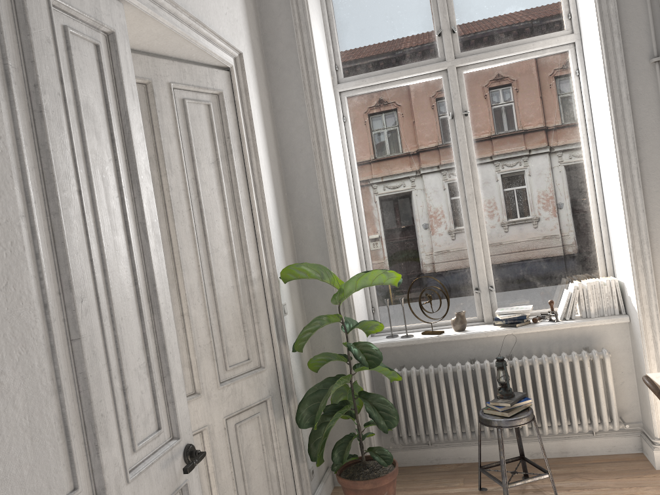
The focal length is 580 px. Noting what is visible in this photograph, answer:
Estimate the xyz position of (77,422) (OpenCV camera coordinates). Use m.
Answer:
(-0.76, 0.53, 1.75)

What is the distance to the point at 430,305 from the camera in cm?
422

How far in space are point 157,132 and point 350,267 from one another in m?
1.70

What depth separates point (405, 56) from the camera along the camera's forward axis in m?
4.37

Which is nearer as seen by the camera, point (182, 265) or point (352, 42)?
point (182, 265)

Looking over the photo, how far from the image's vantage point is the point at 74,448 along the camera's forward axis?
1.71m

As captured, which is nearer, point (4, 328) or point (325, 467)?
point (4, 328)

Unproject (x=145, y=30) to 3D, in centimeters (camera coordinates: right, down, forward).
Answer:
(-85, -100, 267)

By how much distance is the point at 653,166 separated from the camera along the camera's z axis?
3580mm

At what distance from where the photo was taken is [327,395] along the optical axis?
3318mm

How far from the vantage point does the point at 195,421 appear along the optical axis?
2907 millimetres

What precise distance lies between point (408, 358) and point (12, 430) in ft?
10.3

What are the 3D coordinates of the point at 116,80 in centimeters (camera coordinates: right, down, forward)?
(-82, -64, 224)

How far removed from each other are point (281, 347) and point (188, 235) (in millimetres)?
931

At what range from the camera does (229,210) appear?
329 cm

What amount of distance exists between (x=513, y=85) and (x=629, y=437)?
8.43ft

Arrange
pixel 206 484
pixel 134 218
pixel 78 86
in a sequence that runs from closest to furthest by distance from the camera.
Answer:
pixel 78 86, pixel 134 218, pixel 206 484

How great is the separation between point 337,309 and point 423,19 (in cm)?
224

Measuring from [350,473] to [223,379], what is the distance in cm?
111

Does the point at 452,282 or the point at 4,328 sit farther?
the point at 452,282

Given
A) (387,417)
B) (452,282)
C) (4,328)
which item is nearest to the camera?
(4,328)

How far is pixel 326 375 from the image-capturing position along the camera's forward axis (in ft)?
13.5

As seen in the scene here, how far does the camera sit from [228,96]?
336 centimetres
